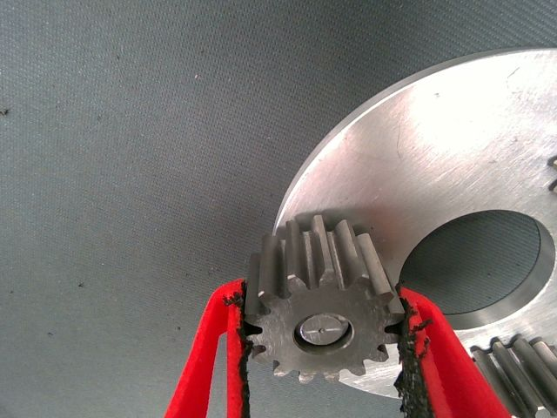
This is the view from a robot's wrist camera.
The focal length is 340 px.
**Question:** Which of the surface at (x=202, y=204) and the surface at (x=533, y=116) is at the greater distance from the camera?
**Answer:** The surface at (x=202, y=204).

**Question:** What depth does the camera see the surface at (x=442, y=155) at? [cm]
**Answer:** 9.6 centimetres.

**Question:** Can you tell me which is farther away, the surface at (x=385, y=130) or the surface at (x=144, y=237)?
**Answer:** The surface at (x=144, y=237).

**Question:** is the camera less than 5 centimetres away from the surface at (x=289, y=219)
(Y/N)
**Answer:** N.

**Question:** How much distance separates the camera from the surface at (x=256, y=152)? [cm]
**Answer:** 10.4 centimetres.

